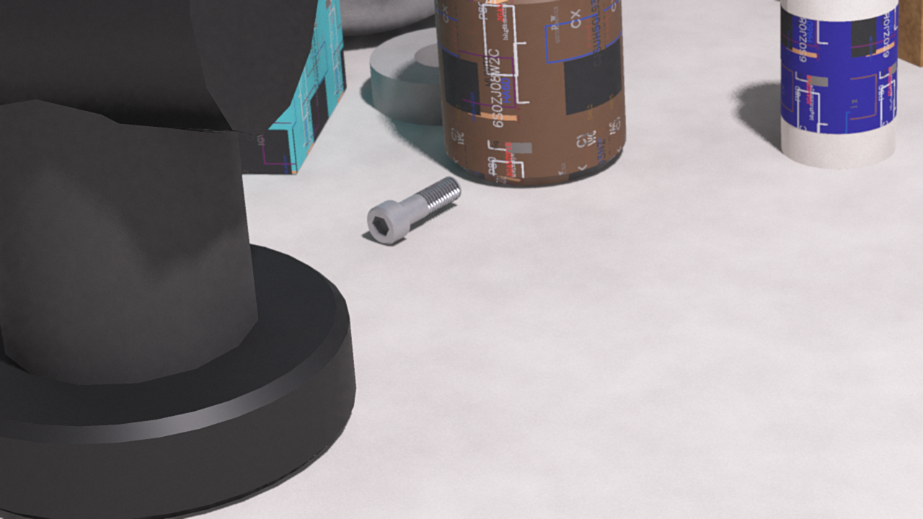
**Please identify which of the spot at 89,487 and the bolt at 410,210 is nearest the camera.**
the spot at 89,487

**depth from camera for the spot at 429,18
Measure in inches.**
44.9 inches

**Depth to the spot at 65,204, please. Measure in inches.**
28.5 inches

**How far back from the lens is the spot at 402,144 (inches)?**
39.5 inches

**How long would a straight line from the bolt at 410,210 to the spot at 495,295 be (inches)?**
2.6 inches

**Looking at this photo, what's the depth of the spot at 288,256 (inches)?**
32.6 inches

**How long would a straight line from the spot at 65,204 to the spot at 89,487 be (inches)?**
3.4 inches

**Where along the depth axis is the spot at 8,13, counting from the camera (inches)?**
27.0 inches

